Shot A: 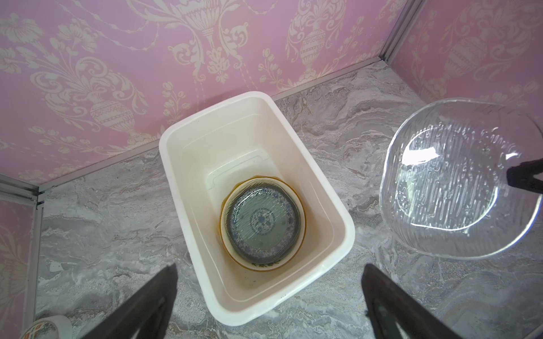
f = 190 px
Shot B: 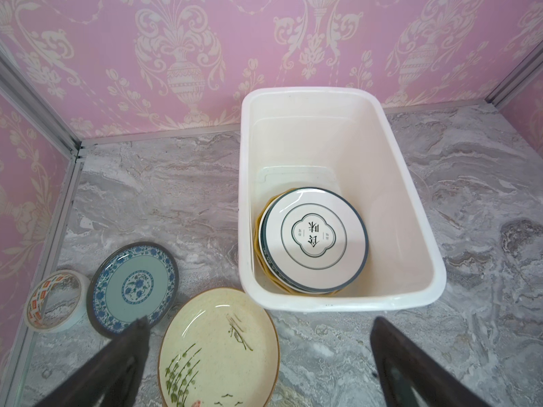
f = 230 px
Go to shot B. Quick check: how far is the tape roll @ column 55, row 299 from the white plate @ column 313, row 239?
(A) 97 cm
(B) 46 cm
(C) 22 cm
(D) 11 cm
B
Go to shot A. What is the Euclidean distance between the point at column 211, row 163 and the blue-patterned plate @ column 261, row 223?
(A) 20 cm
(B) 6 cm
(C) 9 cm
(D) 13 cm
A
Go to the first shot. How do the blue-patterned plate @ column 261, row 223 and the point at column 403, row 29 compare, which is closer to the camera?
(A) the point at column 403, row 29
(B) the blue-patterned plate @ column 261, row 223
B
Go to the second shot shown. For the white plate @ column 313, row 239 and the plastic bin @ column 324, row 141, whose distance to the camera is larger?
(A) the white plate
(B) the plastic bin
B
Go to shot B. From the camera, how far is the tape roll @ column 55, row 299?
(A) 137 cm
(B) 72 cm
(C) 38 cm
C
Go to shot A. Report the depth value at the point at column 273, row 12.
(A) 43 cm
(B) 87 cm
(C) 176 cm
A
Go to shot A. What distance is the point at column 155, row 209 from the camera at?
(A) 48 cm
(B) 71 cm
A
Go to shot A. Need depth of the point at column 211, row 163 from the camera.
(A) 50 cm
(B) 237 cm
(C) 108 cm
A
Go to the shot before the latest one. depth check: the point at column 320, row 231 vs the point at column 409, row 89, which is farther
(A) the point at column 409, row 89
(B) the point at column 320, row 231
A
